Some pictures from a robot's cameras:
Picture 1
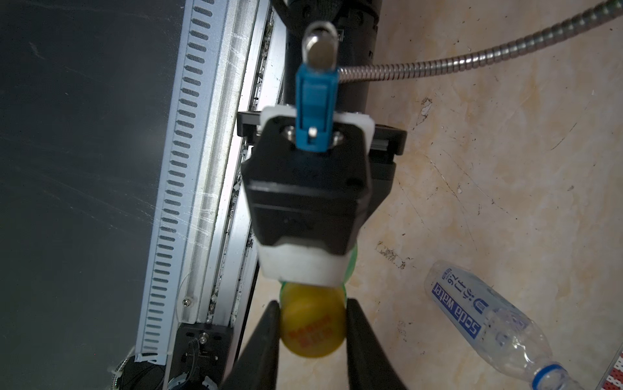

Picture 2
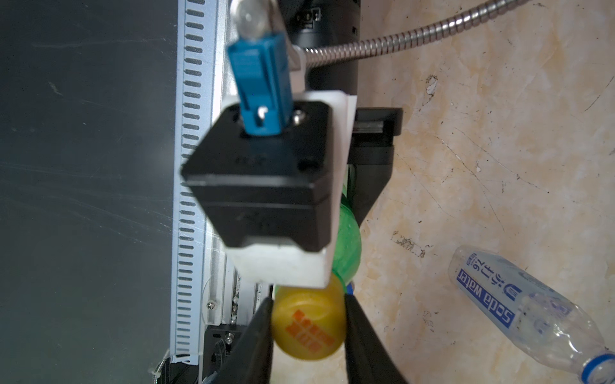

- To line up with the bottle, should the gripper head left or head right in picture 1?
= right
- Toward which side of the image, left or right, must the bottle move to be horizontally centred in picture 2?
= left
